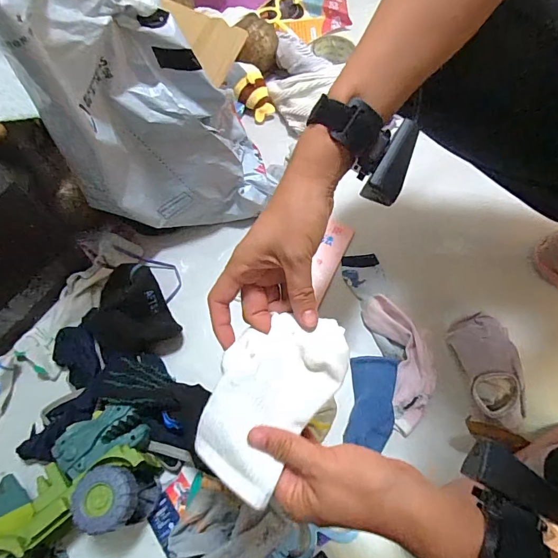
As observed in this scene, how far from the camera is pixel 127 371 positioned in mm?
493

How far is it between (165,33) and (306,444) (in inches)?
16.84

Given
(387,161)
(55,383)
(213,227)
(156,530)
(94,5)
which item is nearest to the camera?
(387,161)

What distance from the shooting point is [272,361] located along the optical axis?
1.057 ft

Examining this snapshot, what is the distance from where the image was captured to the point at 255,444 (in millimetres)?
297

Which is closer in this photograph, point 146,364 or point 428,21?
point 428,21

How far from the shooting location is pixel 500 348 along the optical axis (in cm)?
52.1

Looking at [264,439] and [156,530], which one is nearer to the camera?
[264,439]

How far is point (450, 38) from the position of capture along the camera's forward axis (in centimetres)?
31.0

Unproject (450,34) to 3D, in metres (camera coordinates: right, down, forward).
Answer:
(0.133, -0.191, 0.308)

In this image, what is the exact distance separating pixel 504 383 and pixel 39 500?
54.7 cm

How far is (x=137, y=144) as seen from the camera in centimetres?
49.0

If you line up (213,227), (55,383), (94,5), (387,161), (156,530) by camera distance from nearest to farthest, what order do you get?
(387,161), (94,5), (156,530), (55,383), (213,227)

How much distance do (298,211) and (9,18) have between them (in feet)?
0.797

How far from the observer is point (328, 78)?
27.83 inches

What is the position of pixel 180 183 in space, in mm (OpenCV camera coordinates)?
(-133, -129, 541)

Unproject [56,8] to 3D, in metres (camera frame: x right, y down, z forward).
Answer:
(-0.196, -0.238, 0.350)

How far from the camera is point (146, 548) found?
18.59 inches

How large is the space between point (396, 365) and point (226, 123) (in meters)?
0.424

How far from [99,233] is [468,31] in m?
0.534

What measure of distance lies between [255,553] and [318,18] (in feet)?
3.169

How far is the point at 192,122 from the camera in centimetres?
47.8

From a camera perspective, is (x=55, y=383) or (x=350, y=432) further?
(x=55, y=383)
